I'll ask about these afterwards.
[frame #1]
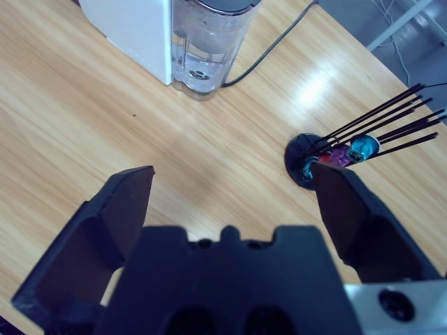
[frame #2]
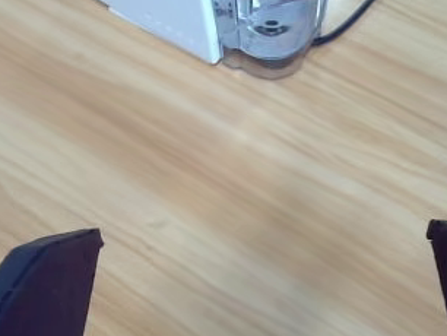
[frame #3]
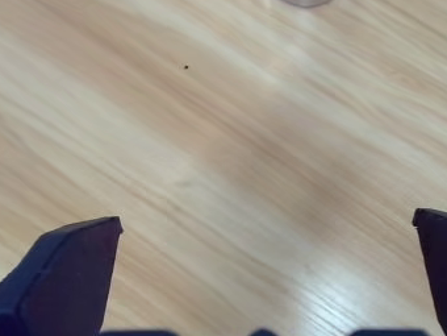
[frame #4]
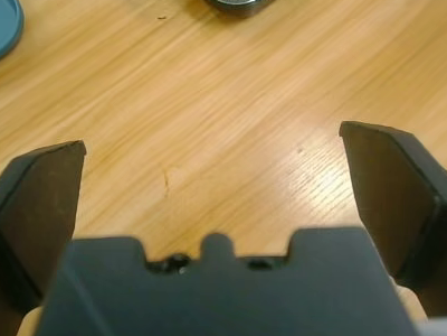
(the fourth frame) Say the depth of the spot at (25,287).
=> It's about 81 mm away.
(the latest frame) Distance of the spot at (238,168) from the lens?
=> Roughly 252 mm from the viewpoint.
